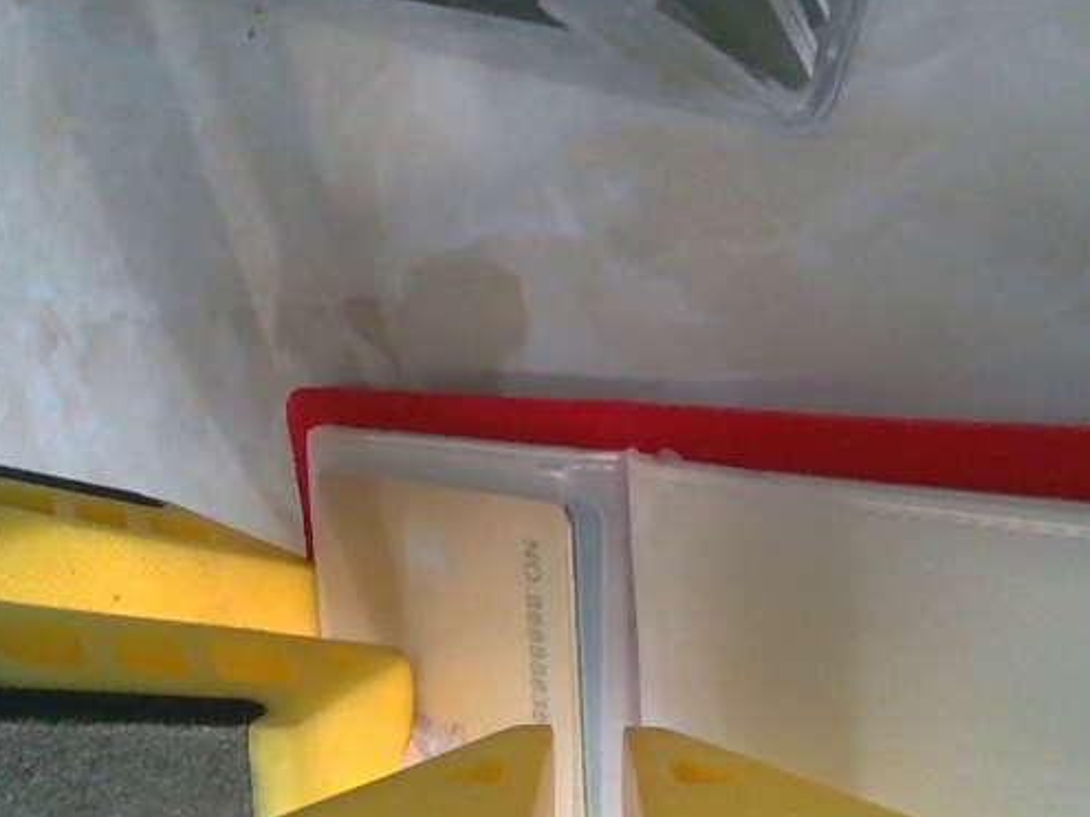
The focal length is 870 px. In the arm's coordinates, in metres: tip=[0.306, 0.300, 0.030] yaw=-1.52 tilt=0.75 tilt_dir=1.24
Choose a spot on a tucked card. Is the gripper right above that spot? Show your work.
Tucked card: at (465, 567)
Going straight down, the gripper lands at: (666, 721)
Error right in the picture ≈ -0.031 m
Error up in the picture ≈ 0.014 m
Picture right, in the arm's axes = (cos(yaw), sin(yaw)) = (cos(-1.52), sin(-1.52)) = (0.051, -0.999)
Picture up, in the arm's axes = (-sin(yaw), cos(yaw)) = (0.999, 0.051)
Move = error right × picture right + error up × picture up = -0.031 × (0.051, -0.999) + 0.014 × (0.999, 0.051) = (0.012, 0.032) m
Goal = tip + move = (0.306, 0.300) + (0.012, 0.032) = (0.318, 0.332) m
Distance to move = √(0.012² + 0.032²) = 0.034 m
Lined up (within 0.02 m)? 0.034 ≥ 0.02, so no
